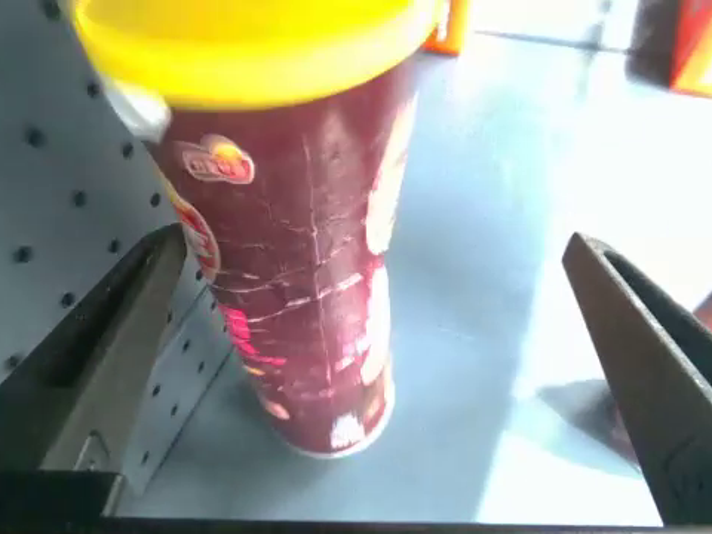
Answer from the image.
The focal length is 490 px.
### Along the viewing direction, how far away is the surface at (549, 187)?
approximately 352 mm

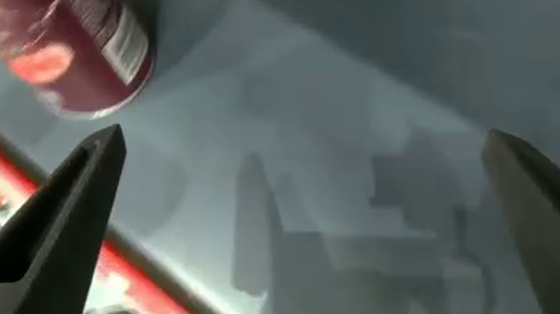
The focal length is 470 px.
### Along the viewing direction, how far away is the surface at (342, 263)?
approximately 217 mm

